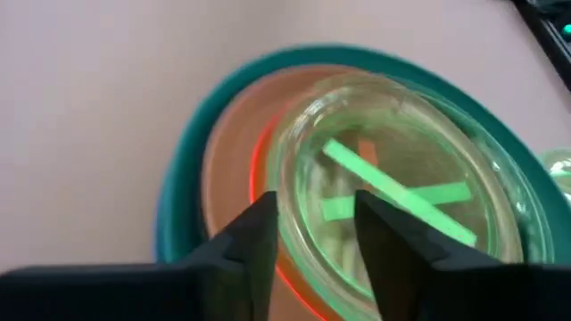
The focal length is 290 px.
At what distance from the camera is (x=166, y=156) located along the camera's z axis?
0.603 ft

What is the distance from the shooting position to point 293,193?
151mm

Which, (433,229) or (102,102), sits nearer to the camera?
(433,229)

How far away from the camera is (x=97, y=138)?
0.178 m

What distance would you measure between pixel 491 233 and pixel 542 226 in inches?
1.45

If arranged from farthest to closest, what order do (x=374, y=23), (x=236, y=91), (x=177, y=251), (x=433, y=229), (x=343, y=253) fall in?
(x=374, y=23) → (x=236, y=91) → (x=343, y=253) → (x=177, y=251) → (x=433, y=229)

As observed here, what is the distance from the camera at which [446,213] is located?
0.166 meters

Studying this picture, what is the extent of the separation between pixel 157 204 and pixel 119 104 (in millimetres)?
79

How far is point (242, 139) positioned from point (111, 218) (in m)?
0.083

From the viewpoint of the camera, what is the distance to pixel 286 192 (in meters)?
0.150

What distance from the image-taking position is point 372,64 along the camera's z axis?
0.690 feet

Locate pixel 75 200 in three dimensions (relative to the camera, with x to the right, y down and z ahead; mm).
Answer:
(-114, 22, 156)

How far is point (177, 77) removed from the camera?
220 mm

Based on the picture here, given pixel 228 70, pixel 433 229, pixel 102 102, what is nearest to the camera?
pixel 433 229

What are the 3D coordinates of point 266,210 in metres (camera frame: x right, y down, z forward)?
(-0.005, 0.015, 0.087)

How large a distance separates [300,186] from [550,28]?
1.601 ft

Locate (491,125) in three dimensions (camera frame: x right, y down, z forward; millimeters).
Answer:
(146, -24, 202)

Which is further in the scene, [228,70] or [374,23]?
[374,23]

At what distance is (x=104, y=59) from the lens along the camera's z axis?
0.690 ft

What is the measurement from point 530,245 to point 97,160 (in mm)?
258

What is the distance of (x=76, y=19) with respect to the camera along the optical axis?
0.732 ft

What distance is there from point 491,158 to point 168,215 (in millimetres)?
196

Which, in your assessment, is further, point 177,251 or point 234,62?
point 234,62
